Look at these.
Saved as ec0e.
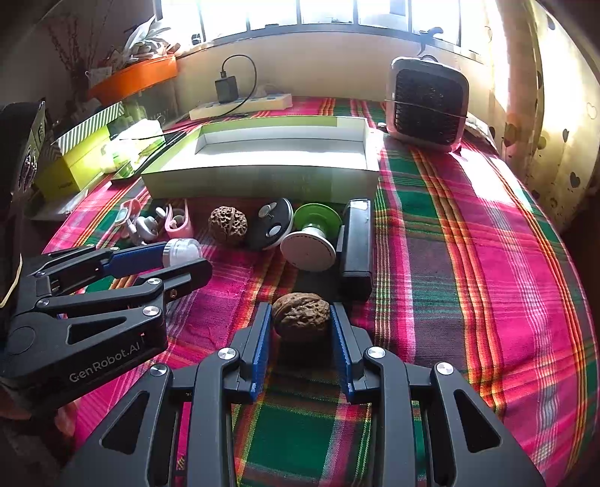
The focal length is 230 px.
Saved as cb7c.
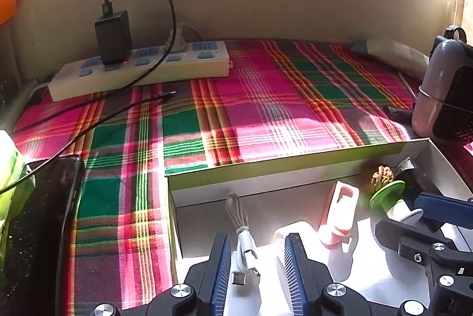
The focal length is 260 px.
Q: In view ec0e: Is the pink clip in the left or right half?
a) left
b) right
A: a)
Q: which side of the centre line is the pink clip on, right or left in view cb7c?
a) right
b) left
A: a)
